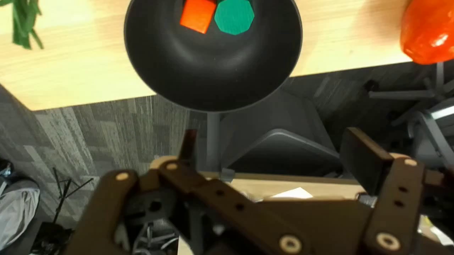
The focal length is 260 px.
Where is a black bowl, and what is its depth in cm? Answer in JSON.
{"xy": [213, 85], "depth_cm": 32.2}
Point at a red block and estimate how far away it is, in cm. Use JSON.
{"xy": [198, 14], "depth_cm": 26.9}
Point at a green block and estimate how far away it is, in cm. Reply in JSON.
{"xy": [234, 17], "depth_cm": 25.9}
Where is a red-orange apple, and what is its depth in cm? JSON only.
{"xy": [431, 34], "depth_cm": 25.5}
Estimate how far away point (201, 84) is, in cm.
32.1
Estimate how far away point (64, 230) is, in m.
3.15
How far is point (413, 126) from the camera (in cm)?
135.6
